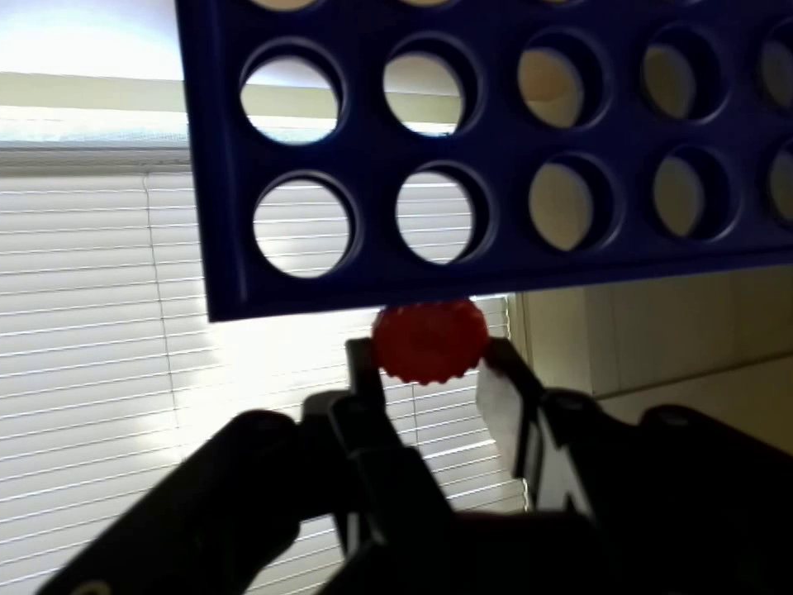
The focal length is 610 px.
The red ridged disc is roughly 2.1 cm across.
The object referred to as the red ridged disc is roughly 3.1 cm long.
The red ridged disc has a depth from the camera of 15.6 cm.
